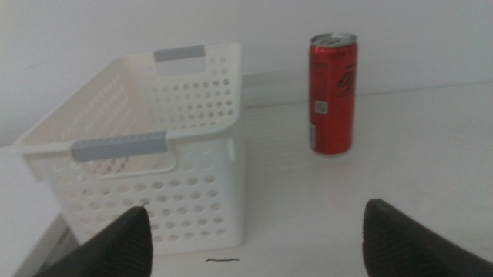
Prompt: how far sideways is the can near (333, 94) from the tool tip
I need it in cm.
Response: 9.8 cm right

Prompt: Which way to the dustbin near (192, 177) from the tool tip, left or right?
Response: Left

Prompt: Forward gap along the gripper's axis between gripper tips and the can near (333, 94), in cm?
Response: About 30.0 cm

